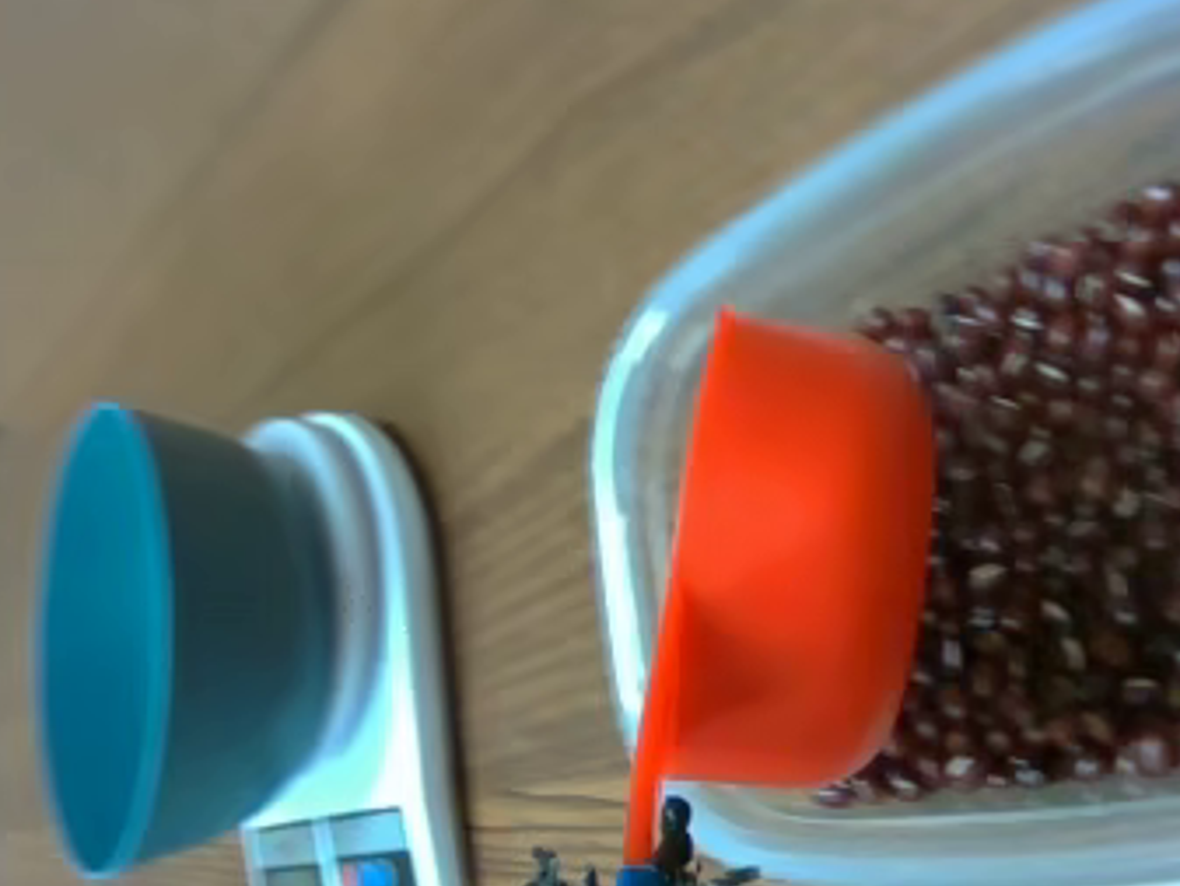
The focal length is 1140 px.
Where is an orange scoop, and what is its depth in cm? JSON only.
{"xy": [800, 541], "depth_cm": 13.2}
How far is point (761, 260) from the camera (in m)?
0.206
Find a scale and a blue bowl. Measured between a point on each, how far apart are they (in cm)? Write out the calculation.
Scale: at (355, 870), depth: about 41.9 cm
Blue bowl: at (183, 569), depth: about 34.5 cm
Gap in the image plane: about 11.8 cm
Depth gap = 41.9 - 34.5 = 7.4 cm
Straight-line distance = sqrt(gap in the image plane^2 + depth gap^2) = sqrt(11.8^2 + 7.4^2) = 13.9 cm
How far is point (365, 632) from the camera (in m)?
0.400
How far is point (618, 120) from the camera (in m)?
0.357
